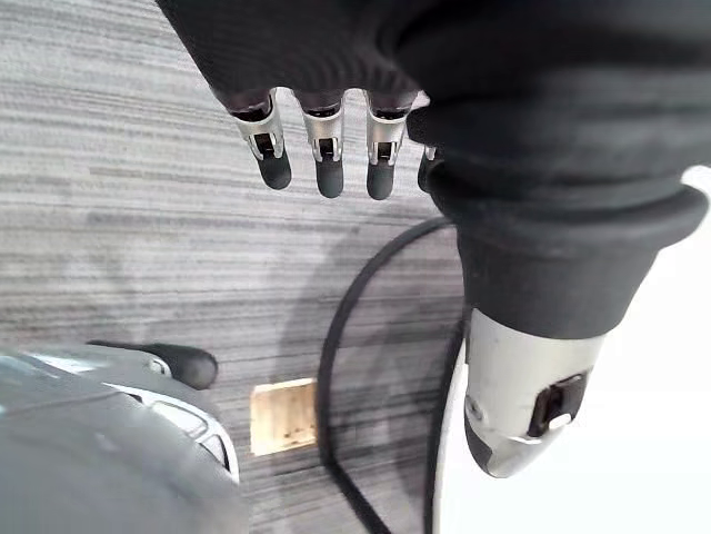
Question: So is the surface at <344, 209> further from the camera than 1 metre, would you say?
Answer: No.

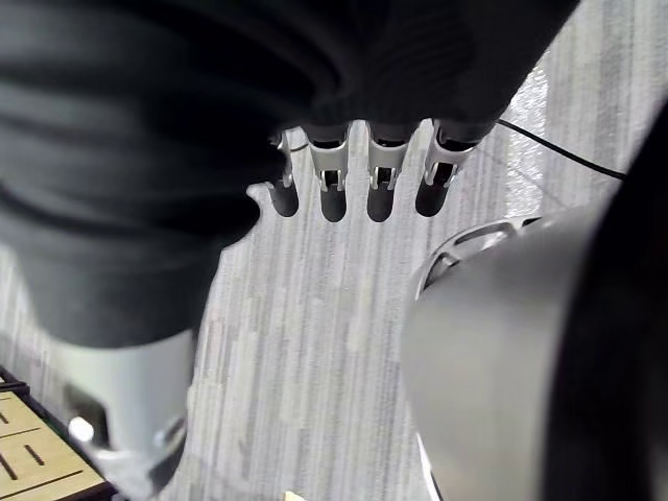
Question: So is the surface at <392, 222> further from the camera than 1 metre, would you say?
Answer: No.

